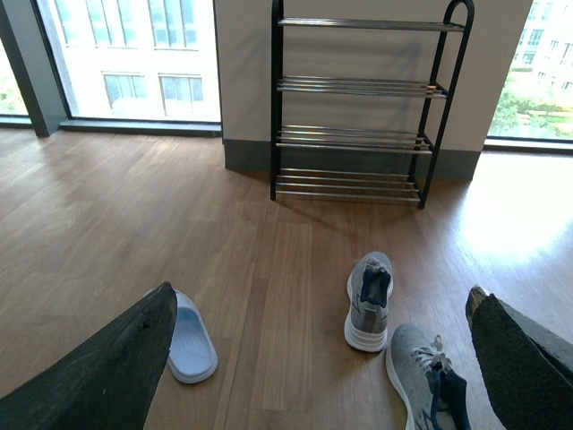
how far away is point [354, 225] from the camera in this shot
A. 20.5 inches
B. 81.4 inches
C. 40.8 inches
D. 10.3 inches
C.
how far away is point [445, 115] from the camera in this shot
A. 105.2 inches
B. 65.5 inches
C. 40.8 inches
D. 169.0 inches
C.
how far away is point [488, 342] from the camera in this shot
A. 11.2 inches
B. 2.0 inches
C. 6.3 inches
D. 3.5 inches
D.
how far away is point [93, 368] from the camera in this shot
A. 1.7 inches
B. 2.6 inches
B.
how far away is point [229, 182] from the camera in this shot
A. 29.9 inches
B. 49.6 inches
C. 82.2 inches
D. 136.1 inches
B.
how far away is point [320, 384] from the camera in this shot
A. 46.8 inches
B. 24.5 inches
B.
